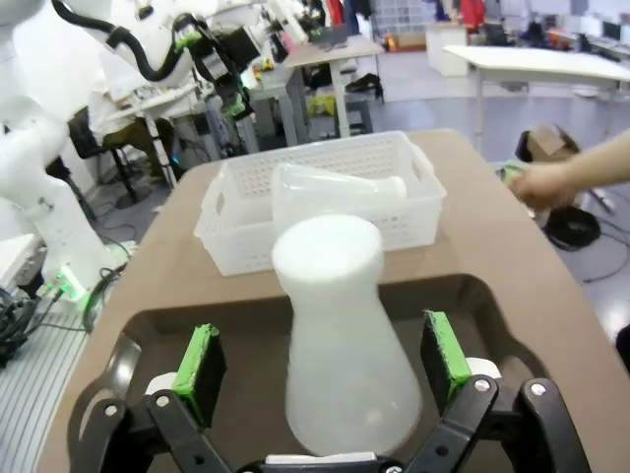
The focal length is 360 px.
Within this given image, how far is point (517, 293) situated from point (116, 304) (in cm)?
49.1

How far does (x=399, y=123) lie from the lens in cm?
327.0

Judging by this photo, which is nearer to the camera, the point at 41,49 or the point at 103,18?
the point at 103,18

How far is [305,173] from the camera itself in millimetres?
435

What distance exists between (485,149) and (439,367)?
2.968 m

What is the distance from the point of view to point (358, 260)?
149 millimetres

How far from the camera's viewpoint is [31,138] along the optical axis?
49.6cm

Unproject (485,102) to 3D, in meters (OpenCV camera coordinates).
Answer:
(1.980, -1.663, 3.608)

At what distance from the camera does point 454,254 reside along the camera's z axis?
0.397 meters

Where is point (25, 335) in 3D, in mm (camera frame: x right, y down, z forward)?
(-622, 192, 562)

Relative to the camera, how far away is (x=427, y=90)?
159.25 inches

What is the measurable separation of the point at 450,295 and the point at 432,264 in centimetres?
6.7

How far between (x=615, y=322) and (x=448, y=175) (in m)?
1.286

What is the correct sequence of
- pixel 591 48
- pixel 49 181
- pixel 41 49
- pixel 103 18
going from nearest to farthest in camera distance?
pixel 103 18, pixel 49 181, pixel 41 49, pixel 591 48

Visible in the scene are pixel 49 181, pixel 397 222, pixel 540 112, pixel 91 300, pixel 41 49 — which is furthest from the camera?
pixel 540 112

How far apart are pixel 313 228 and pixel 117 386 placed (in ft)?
0.938

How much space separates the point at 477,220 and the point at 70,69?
12.228 ft

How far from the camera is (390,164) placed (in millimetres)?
546

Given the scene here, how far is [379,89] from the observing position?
12.848 feet

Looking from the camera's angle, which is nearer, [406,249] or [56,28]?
[406,249]

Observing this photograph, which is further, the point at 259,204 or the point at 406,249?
the point at 259,204

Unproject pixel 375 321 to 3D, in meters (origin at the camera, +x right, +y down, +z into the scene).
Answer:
(0.030, 0.038, 0.173)

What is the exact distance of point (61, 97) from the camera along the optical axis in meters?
2.511
